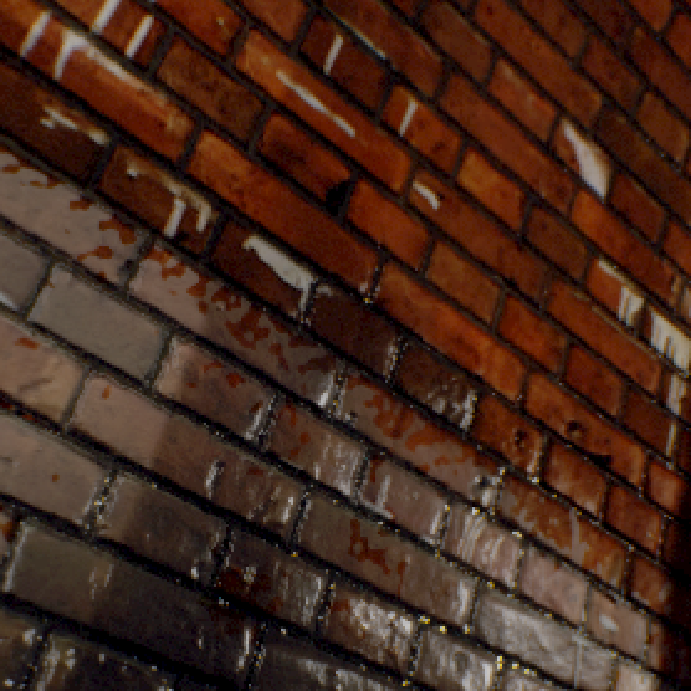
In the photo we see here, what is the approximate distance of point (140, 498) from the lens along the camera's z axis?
857mm

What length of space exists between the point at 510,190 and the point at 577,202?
6.4 inches

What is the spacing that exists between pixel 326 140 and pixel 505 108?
389mm

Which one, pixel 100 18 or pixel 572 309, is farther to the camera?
pixel 572 309

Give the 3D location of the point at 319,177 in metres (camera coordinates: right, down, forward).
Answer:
(-0.04, -0.22, 1.16)

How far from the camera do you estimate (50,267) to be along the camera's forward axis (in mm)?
880

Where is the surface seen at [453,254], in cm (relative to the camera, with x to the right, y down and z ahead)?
(16, -13, 128)

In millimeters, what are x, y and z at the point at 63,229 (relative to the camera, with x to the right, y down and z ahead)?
(-323, -126, 903)

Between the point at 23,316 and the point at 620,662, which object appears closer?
the point at 23,316

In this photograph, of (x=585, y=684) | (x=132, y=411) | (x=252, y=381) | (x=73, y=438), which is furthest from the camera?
(x=585, y=684)

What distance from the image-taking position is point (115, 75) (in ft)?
3.28

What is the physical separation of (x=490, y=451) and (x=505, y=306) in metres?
0.24

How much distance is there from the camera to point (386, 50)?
1.29 m

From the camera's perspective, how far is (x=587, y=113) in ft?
5.09

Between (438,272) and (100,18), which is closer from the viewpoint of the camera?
(100,18)

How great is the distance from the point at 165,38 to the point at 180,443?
0.52 metres

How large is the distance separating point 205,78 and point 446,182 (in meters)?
0.42

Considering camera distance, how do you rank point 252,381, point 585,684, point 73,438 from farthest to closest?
point 585,684
point 252,381
point 73,438

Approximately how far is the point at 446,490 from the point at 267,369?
12.9 inches

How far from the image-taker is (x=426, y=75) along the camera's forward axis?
133 cm

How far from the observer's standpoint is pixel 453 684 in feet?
3.43

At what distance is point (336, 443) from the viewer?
1048 mm

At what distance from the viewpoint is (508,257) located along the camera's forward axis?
4.44 feet
